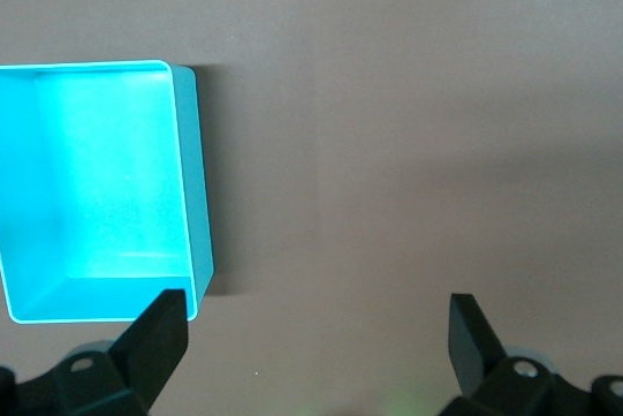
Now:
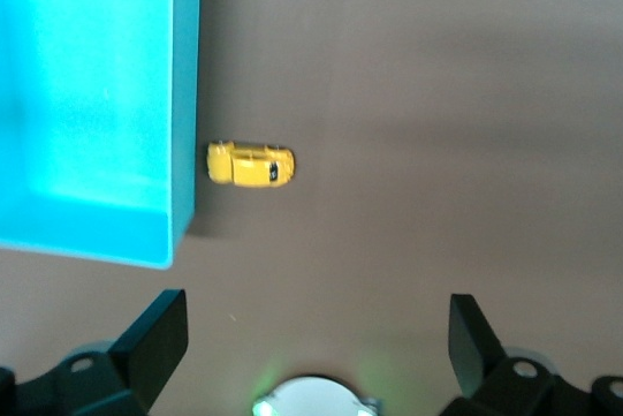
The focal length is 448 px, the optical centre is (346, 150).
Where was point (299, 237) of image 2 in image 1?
[311, 285]
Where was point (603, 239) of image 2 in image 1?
[588, 241]
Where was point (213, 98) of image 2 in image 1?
[218, 170]
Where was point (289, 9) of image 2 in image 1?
[271, 86]
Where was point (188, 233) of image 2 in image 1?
[210, 293]
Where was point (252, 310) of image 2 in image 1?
[278, 364]
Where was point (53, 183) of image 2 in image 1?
[87, 269]
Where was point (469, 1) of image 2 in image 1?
[417, 54]
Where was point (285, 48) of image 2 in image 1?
[272, 118]
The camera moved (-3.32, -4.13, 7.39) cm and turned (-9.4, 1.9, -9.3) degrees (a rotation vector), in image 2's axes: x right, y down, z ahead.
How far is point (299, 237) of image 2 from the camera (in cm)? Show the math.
In image 1: (311, 285)
Lens distortion: small
Without the rotation = (311, 285) rotated by (9.4, -1.9, 9.3) degrees = (283, 200)
Shift in y = 200 - 237 = -37 px
Pixels from centre = 200 - 150 = 50 px
Depth = (focal length · move down - pixels from centre · move ahead) / shift = (448 · (-4.13) - 50 · 7.39) / (-37) = (-1850.24 - 369.5) / (-37) = -2219.74 / (-37) = 60.0 cm
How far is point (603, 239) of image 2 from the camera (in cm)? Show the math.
In image 1: (588, 241)
Lens distortion: small
Without the rotation = (588, 241) rotated by (9.4, -1.9, 9.3) degrees = (552, 201)
Shift in x = 552 - 603 = -51 px
Pixels from centre = 552 - 346 = 206 px
Depth = (focal length · move right - pixels from centre · move ahead) / shift = (448 · (-3.32) - 206 · 7.39) / (-51) = (-1487.36 - 1522.34) / (-51) = -3009.7 / (-51) = 59.0 cm
